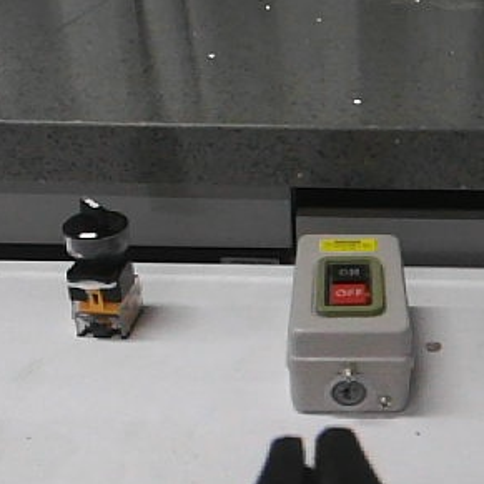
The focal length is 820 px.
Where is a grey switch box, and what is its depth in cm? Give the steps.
Pixel: (350, 320)
Opposite edges: (290, 323), (409, 323)
Apparent size = 409 - 290 = 119 px
Physical size ~ 5.5 cm
Depth = focal length * physical size / apparent size = 820 * 5.5 / 119 = 37.9 cm
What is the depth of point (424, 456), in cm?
36.9
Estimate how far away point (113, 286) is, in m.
0.438
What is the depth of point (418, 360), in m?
0.436
